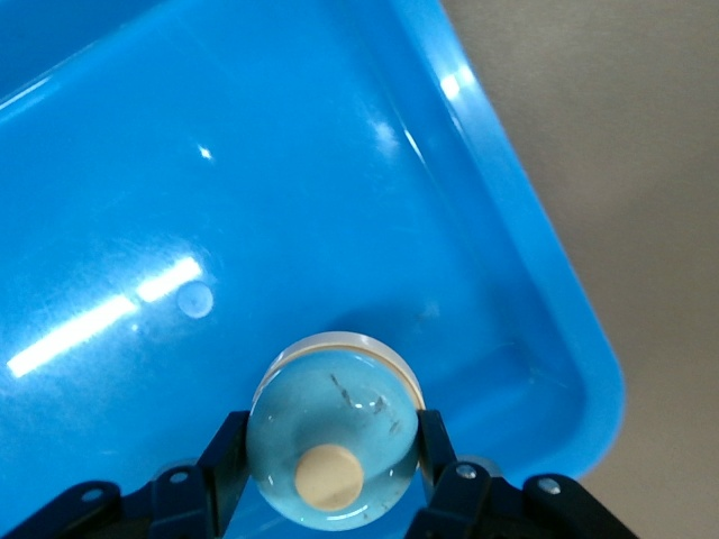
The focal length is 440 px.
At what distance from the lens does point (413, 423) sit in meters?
0.140

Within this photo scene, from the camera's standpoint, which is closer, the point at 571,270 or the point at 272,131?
the point at 571,270

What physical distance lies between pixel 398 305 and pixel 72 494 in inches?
4.98

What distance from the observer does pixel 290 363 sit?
0.477ft

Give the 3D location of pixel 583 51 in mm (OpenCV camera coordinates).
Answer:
(91, -91, 178)

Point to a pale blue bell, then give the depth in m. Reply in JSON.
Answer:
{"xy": [337, 404], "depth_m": 0.134}

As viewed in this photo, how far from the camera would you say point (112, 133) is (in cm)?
17.9

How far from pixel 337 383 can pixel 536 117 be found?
0.136 meters

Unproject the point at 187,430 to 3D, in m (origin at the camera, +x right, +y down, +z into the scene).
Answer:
(-0.080, 0.073, 0.197)

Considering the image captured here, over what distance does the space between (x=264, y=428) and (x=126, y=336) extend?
93 mm

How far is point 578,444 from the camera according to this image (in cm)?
16.6

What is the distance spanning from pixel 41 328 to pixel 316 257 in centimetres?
12.6

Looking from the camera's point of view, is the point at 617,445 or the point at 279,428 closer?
the point at 279,428

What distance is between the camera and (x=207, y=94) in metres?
0.177

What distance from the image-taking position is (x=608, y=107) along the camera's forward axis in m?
0.180

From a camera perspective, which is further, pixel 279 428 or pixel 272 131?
pixel 272 131

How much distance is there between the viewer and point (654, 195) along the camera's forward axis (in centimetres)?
18.5

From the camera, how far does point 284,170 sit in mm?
181
